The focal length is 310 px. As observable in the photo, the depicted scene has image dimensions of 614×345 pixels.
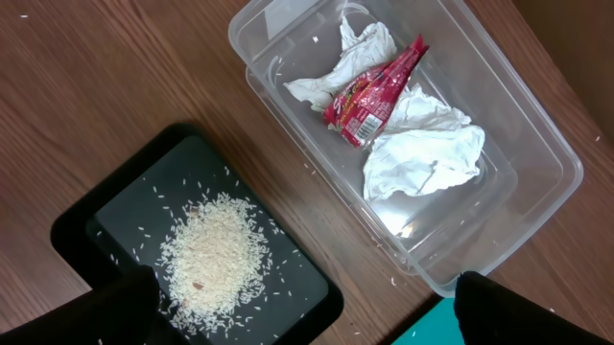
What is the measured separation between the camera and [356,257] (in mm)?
377

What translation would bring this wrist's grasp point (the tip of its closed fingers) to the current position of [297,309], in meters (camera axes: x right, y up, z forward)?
(-0.012, -0.126, 0.273)

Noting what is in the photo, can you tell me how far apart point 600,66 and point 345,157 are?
1.030 feet

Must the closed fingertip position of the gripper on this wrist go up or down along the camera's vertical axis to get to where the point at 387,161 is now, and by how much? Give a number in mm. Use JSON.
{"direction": "up", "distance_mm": 48}

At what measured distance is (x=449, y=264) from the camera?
0.39 m

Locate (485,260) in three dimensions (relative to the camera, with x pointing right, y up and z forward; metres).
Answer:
(0.164, -0.080, 0.286)

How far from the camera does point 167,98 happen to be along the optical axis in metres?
0.35

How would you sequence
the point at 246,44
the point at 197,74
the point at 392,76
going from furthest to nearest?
the point at 197,74
the point at 392,76
the point at 246,44

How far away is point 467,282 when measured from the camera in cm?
8.9

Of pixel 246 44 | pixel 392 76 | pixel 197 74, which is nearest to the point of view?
pixel 246 44

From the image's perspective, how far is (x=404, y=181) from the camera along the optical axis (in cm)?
36.5

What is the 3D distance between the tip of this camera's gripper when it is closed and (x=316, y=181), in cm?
27.6

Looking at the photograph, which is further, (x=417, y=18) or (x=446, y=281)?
(x=417, y=18)

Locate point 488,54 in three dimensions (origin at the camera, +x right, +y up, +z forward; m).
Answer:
(0.166, 0.111, 0.285)

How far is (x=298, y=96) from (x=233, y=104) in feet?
0.25

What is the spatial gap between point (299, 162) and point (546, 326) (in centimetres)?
31.4

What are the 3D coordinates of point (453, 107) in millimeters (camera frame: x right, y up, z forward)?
(172, 79, 369)

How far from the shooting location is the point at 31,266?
341 mm

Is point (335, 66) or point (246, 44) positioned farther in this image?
point (335, 66)

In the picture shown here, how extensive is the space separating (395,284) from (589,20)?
1.205 ft

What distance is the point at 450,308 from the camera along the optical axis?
388 mm

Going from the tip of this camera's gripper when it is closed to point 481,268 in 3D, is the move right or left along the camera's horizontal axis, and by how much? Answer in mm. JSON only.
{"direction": "right", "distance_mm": 158}

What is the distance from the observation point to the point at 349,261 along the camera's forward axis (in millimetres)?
376

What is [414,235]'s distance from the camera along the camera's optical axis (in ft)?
1.26

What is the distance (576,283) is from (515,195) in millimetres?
154

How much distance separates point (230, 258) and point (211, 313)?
6.8cm
